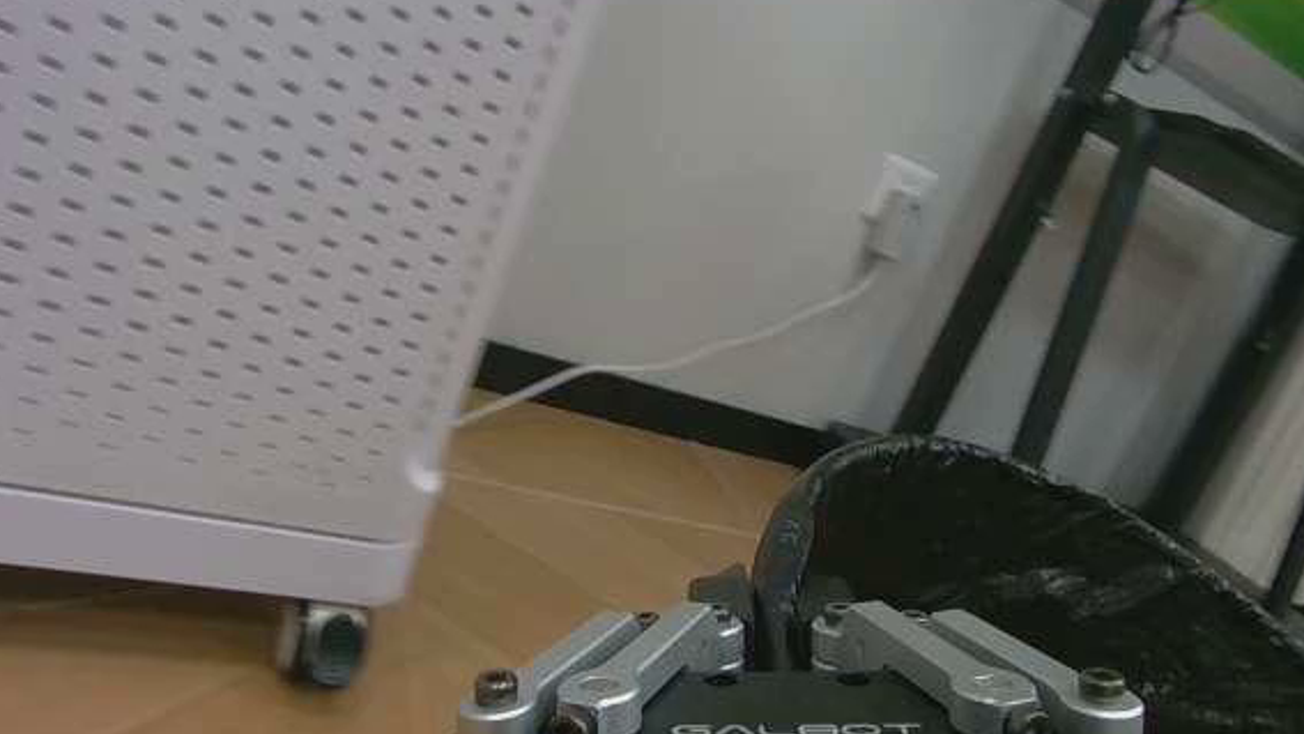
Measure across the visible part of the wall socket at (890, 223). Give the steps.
Physical span ≈ 12.9 cm
Edges: (878, 257), (912, 162)
Apparent span = √((912 - 878)² + (257 - 162)²) = 101 px
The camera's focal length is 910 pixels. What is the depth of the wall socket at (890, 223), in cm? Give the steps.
Distance from the camera = focal length · physical span / apparent span = 910 · 12.9 / 101 = 116.2 cm
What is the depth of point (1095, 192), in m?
1.279
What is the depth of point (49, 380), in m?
0.413
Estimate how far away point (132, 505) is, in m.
0.450
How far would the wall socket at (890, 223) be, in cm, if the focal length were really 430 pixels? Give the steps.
Distance from the camera = focal length · physical span / apparent span = 430 · 12.9 / 101 = 54.9 cm
